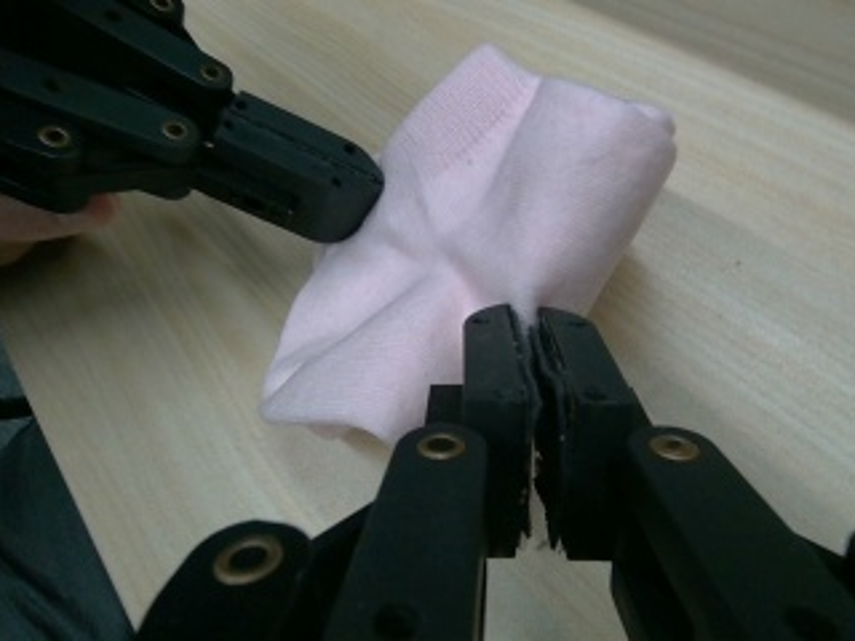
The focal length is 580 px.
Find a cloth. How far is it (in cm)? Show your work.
Location: (527, 161)
Edges: (365, 429), (573, 83)
Apparent span = sqrt((573 - 365)**2 + (429 - 83)**2) = 404 px
True span ~ 6.7 cm
Distance from the camera = focal length * true span / apparent span = 580 * 6.7 / 404 = 9.6 cm
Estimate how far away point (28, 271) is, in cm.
20.7
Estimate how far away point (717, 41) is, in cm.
17.0
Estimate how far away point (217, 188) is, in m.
0.14
